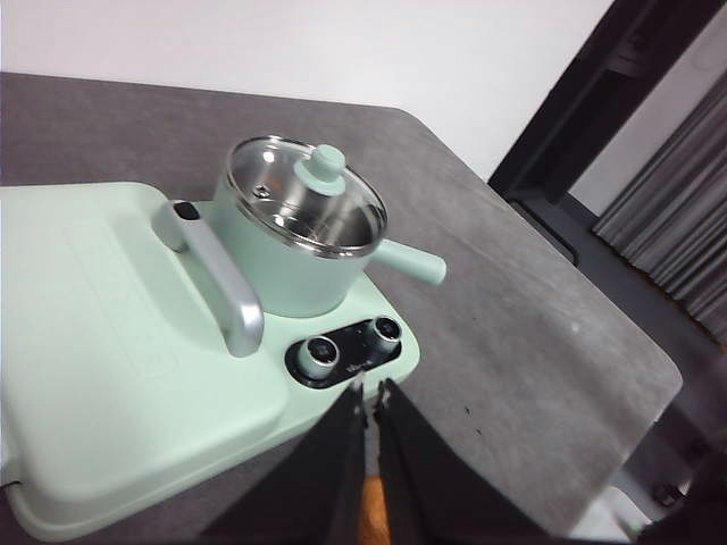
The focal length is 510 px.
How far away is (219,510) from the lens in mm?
381

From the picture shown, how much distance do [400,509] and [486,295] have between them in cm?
69.7

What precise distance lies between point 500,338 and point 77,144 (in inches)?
22.54

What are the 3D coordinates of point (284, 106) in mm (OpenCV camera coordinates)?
(-154, -293, 908)

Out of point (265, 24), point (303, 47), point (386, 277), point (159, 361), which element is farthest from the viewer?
point (303, 47)

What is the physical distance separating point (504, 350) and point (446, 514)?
0.646 metres

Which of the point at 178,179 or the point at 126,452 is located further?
the point at 178,179

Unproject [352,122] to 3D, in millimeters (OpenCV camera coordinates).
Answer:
(-38, -292, 997)

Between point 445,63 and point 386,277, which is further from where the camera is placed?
point 445,63

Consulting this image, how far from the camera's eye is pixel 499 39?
121.0cm

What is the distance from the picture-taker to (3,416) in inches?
11.16

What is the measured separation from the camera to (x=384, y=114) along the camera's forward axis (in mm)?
1104

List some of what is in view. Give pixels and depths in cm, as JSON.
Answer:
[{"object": "small steamer", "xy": [298, 243], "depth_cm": 41.2}]

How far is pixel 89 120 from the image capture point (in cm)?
62.9

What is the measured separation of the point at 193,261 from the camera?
408mm

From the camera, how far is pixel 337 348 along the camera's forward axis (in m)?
0.467

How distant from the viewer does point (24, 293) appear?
0.333 m

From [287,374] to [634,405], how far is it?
21.66 inches
